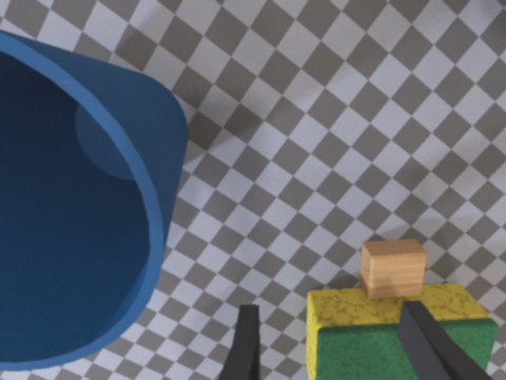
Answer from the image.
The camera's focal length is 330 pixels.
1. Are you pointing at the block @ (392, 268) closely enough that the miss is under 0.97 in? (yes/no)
no
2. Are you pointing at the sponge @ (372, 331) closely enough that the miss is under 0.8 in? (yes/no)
no
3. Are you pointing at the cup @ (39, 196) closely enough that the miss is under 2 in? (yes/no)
no
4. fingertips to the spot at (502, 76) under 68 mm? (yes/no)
no
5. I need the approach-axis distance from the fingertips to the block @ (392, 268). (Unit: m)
0.035 m ahead.
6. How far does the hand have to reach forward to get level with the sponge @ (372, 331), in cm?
Estimated 1.4 cm.
